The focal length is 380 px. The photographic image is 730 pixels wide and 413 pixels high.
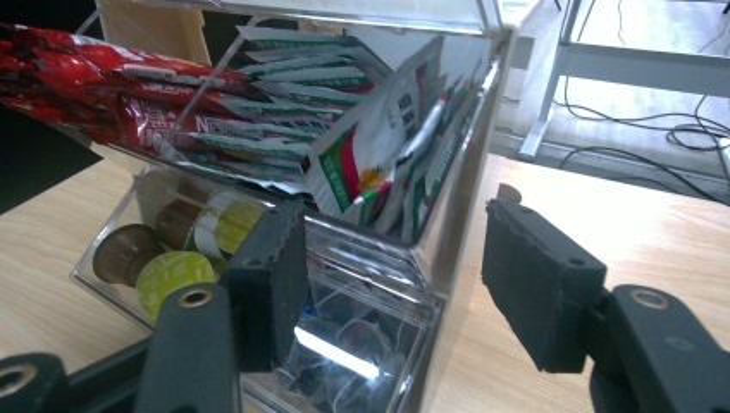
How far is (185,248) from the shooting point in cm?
29.9

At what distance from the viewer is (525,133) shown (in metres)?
1.80

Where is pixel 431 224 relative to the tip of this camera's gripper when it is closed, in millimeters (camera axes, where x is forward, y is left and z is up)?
(18, -14, 0)

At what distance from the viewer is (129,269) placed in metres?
0.29

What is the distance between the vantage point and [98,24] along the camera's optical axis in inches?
10.03

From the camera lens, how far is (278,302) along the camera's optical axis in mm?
75

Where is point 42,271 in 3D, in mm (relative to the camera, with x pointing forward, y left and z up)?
(392, 340, -69)

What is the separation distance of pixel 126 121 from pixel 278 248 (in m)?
0.13

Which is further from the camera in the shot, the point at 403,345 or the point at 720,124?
the point at 720,124

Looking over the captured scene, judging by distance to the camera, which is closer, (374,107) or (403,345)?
(374,107)

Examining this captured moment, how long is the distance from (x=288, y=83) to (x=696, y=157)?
2077 millimetres

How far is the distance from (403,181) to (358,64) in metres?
0.07

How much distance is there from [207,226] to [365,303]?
142 millimetres

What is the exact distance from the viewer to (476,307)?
0.34 meters

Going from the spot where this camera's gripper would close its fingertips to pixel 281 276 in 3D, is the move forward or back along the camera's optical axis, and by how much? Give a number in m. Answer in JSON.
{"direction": "back", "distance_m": 0.036}

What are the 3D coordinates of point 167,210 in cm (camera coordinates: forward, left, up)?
(31.4, 16.5, -0.4)

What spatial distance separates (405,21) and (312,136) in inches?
2.48

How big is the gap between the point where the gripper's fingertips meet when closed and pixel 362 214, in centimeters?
3.2

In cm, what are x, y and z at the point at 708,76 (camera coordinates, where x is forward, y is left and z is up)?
(142.8, -131.9, 49.7)

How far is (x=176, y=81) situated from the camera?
0.17 metres

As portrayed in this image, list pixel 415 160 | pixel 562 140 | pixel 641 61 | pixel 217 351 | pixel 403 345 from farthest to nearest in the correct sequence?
pixel 562 140, pixel 641 61, pixel 403 345, pixel 415 160, pixel 217 351

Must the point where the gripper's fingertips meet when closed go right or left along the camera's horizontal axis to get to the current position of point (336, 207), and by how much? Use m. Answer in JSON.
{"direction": "left", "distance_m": 0.020}

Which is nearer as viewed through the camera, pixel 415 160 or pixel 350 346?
pixel 415 160

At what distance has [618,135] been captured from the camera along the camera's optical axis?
5.868 feet

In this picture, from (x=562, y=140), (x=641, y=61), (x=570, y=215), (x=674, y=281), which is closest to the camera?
(x=674, y=281)

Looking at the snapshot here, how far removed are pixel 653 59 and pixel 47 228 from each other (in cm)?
195.4

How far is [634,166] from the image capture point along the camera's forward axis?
1601mm
